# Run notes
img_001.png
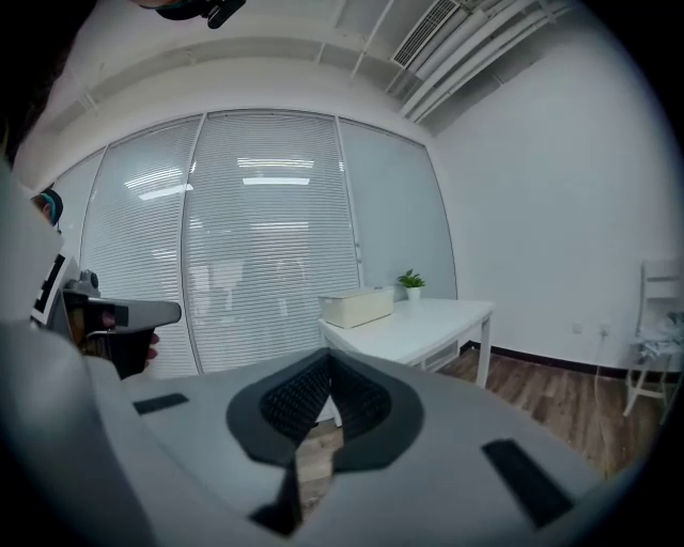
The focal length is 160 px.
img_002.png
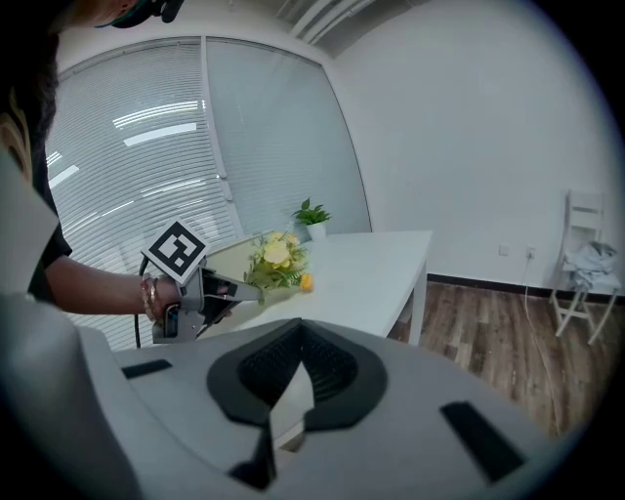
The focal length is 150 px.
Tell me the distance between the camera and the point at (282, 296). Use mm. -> Approx. 334 mm.
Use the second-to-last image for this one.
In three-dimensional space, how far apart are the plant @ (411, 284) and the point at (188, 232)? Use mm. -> Approx. 1455 mm.
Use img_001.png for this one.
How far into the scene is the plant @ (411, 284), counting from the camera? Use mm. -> Approx. 1063 mm.
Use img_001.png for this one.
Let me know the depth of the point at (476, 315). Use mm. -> Approx. 535 mm.
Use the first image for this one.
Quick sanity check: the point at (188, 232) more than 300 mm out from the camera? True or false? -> True.
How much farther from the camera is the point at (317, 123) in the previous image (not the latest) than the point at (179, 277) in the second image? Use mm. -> 887 mm.
